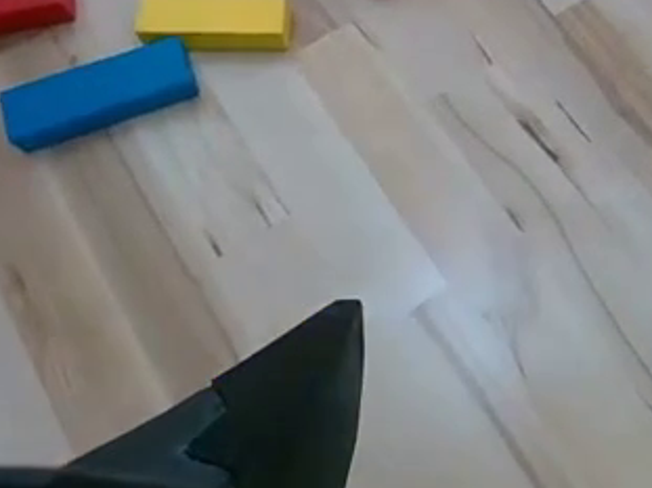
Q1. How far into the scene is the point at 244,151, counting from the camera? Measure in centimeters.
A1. Maybe 34.6 cm.

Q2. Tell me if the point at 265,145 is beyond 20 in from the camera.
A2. No

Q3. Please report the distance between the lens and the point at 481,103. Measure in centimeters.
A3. Depth: 33.7 cm.

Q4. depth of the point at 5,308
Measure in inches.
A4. It's roughly 13.3 in from the lens.

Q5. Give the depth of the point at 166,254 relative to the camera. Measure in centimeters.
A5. 33.6 cm from the camera.

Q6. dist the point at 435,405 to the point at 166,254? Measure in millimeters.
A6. Looks like 143 mm.

